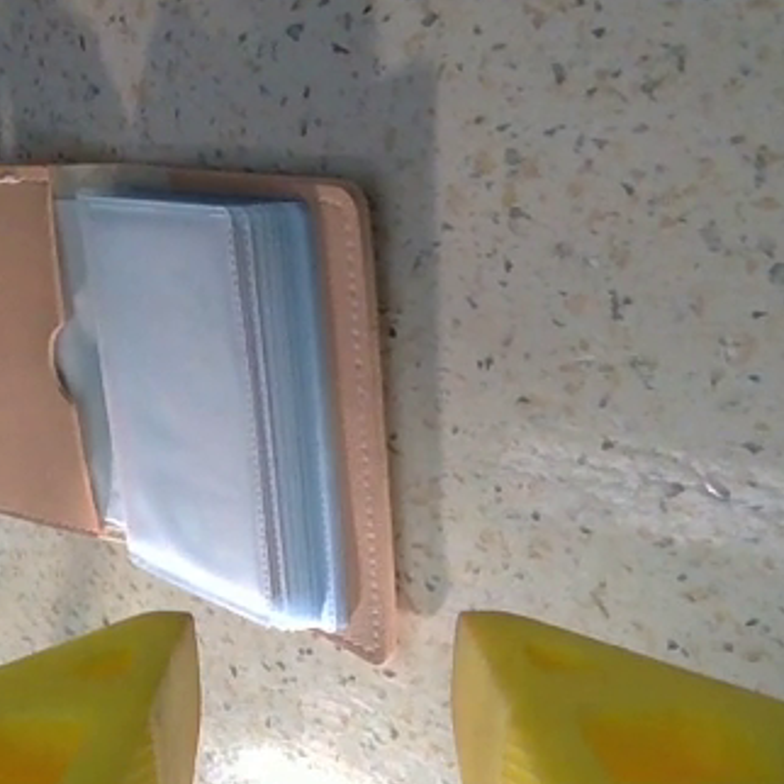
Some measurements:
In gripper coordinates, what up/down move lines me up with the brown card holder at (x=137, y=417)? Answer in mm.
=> Move the gripper 53 millimeters down.
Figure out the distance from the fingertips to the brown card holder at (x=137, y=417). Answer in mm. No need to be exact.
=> 142 millimeters in a straight line.
